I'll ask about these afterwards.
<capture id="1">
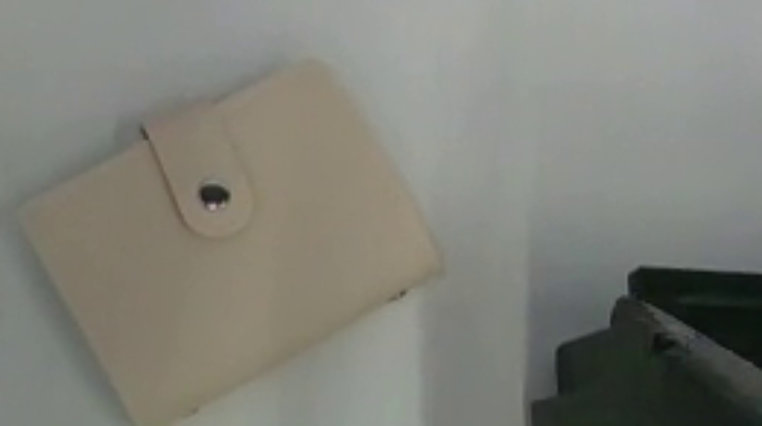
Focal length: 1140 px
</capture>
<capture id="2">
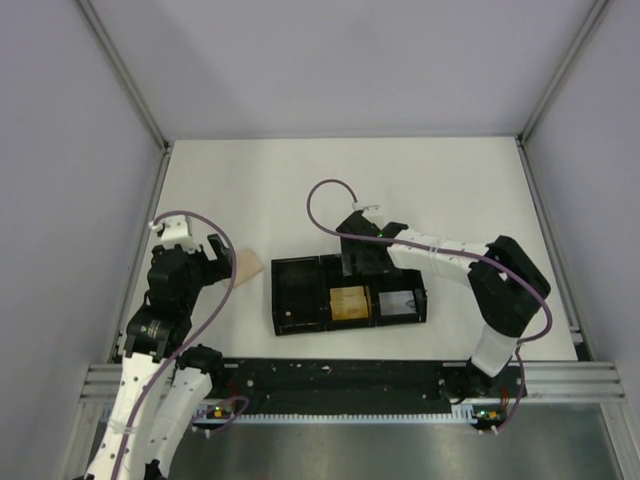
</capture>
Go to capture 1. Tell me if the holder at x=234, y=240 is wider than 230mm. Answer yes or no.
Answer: No.
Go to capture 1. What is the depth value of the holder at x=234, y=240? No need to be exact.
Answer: Depth: 338mm.
